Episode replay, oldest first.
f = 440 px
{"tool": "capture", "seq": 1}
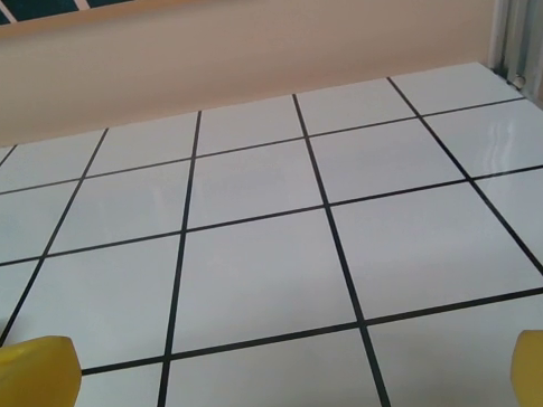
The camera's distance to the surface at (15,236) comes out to 33.6 cm.
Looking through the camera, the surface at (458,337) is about 20.7 cm away.
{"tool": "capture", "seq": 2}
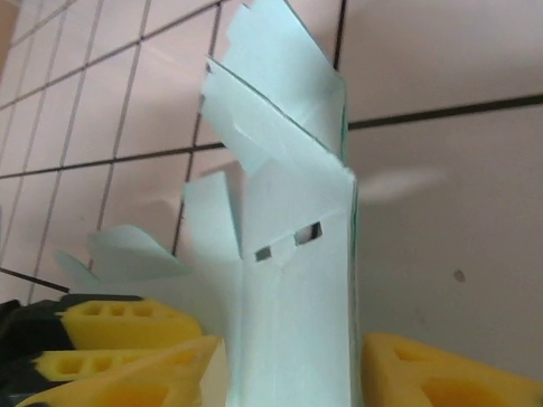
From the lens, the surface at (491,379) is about 6.8 cm away.
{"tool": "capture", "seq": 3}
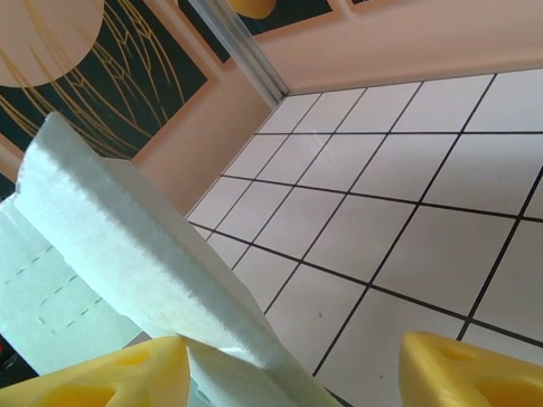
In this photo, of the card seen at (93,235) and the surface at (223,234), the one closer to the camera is the card seen at (93,235).
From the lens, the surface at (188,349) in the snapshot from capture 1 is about 22.8 cm away.
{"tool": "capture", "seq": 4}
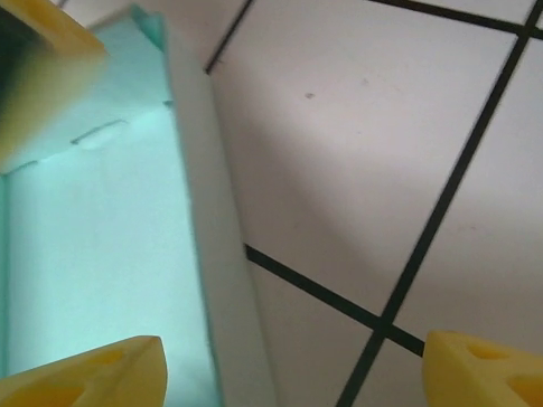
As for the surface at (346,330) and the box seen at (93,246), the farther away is the box seen at (93,246).
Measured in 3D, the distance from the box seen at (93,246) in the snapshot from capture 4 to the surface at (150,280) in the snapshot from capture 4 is 3.0 cm.
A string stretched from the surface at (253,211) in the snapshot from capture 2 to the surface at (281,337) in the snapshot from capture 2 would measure 6.2 cm.
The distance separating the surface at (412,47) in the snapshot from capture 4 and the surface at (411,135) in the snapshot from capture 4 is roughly 3.2 cm.
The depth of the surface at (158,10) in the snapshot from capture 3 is 74.4 cm.
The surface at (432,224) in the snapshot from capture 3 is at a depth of 41.3 cm.
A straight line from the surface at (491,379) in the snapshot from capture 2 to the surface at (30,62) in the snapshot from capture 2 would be 62.0 cm long.
